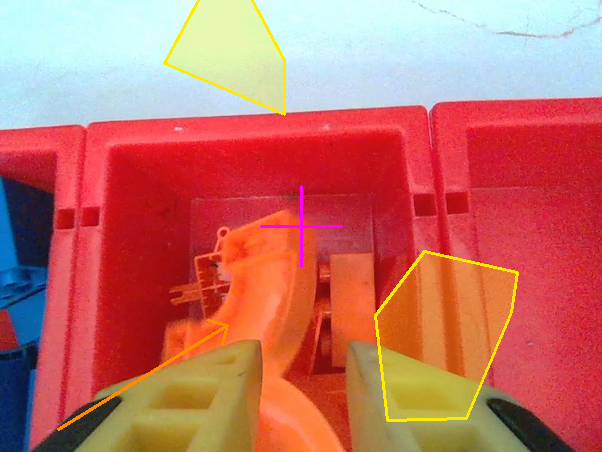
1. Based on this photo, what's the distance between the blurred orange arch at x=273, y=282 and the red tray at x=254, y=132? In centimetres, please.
Approximately 5.4cm
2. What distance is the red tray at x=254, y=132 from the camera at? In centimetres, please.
Approximately 12.7cm
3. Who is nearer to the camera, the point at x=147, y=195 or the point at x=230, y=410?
The point at x=230, y=410
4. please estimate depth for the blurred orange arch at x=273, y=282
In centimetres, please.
Approximately 13.8cm
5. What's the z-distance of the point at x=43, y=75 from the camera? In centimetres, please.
Approximately 22.3cm
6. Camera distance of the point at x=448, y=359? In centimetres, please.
Approximately 11.1cm
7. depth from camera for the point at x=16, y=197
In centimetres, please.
Approximately 14.8cm
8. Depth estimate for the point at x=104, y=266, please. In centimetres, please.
Approximately 12.4cm
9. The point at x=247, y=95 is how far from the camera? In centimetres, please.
Approximately 21.1cm
